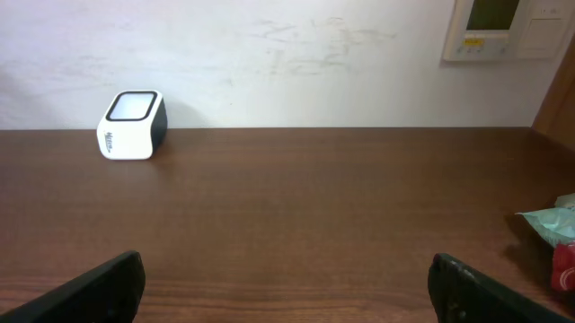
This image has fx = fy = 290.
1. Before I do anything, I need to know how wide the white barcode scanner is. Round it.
approximately 12 cm
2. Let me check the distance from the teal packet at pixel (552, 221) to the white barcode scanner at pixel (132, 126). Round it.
approximately 59 cm
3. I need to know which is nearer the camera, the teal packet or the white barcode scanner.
the teal packet
